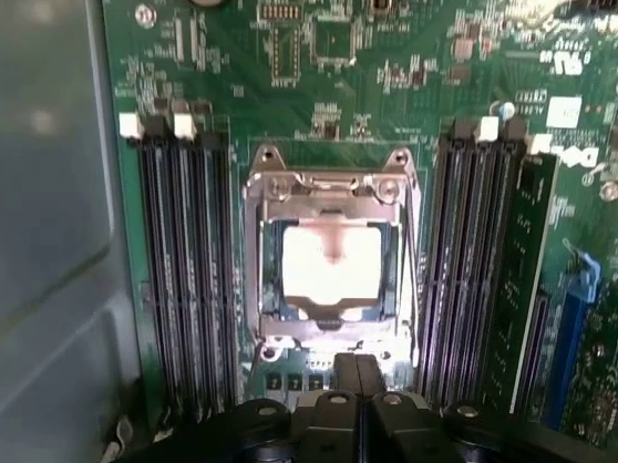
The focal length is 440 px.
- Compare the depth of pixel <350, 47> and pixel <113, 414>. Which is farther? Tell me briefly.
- Comparing pixel <113, 414> and pixel <350, 47>, the more distant object is pixel <113, 414>.
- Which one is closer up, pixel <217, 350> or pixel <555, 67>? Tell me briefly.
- Between pixel <217, 350> and pixel <555, 67>, the one more in the foreground is pixel <555, 67>.
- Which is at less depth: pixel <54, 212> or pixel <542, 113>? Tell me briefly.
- For pixel <54, 212> versus pixel <542, 113>, closer to the camera is pixel <54, 212>.
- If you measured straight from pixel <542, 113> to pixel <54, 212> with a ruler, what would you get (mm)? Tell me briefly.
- Measured point to point, pixel <542, 113> and pixel <54, 212> are 190 millimeters apart.
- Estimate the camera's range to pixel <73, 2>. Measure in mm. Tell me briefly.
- Pixel <73, 2> sits 156 millimeters from the camera.
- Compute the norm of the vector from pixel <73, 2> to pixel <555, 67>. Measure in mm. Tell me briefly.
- The real-world distance between pixel <73, 2> and pixel <555, 67> is approximately 185 millimeters.
